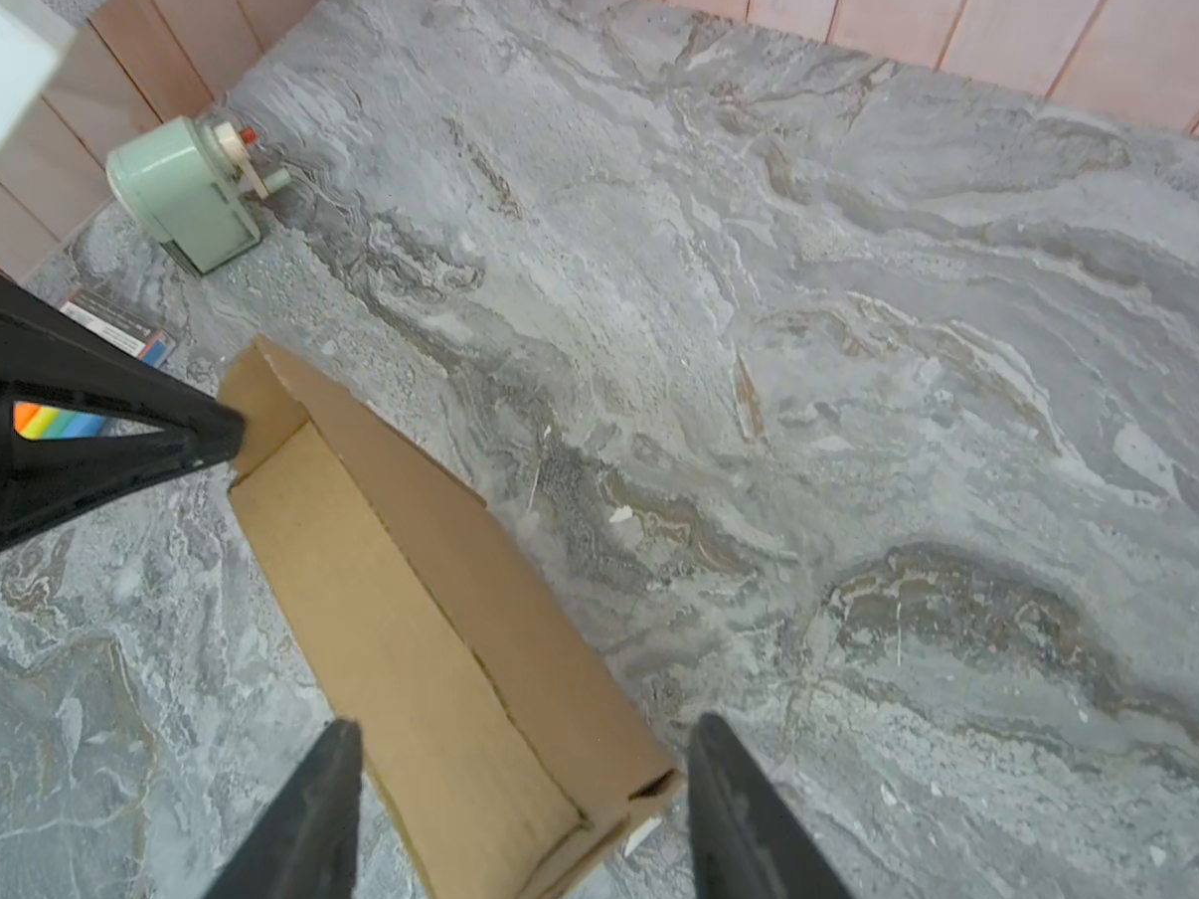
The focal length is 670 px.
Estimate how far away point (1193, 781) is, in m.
0.266
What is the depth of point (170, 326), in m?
0.475
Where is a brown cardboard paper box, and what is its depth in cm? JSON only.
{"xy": [518, 764], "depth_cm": 16.5}
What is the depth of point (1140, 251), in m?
0.376
